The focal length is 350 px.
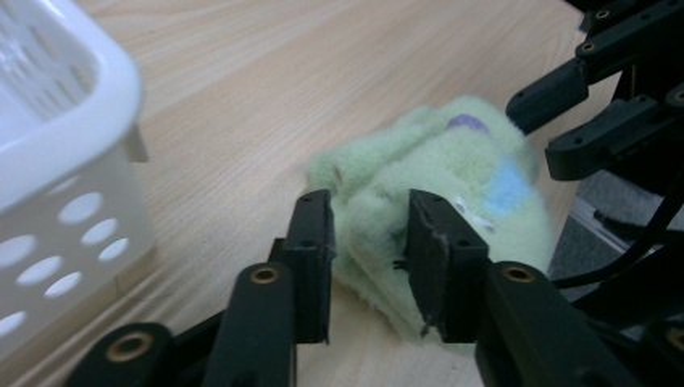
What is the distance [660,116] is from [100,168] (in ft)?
0.609

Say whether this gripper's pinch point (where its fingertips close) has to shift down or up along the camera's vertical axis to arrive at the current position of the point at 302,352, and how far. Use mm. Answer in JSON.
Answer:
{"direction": "down", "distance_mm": 51}

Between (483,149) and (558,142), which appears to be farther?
(558,142)

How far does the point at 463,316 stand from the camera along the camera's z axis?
0.233 ft

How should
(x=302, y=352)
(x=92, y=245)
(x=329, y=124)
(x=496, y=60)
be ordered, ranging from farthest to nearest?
(x=496, y=60) > (x=329, y=124) > (x=302, y=352) > (x=92, y=245)

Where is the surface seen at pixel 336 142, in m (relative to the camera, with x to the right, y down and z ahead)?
(-0.003, -0.026, 0.181)

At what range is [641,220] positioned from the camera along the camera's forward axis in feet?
3.997

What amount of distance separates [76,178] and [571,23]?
0.403 meters

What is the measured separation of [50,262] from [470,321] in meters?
0.100

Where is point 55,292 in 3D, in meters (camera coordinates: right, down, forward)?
(-0.081, 0.028, 0.098)

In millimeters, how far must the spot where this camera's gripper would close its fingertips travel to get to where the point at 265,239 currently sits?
53

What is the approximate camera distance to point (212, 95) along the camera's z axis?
0.571 feet

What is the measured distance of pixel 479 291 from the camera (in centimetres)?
7.0

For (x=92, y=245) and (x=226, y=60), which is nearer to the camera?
(x=92, y=245)

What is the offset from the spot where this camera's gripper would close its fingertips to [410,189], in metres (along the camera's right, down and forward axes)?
(0.009, -0.009, -0.017)

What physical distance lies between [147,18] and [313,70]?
0.305 feet

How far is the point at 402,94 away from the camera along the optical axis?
214mm

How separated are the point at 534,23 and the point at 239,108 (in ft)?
0.917

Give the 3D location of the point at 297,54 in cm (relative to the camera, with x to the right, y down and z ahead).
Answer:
(-2.6, -8.3, 20.6)

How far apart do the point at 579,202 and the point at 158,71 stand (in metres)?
1.359

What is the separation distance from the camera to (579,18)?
1.103 feet

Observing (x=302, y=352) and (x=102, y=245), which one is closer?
(x=102, y=245)

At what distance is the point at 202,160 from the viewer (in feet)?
0.508

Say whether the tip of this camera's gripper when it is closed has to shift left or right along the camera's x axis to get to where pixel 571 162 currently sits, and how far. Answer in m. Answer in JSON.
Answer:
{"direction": "right", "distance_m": 0.083}

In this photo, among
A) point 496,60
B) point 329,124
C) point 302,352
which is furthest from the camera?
point 496,60

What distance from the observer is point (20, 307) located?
9.0cm

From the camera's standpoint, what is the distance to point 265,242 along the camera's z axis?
144 millimetres
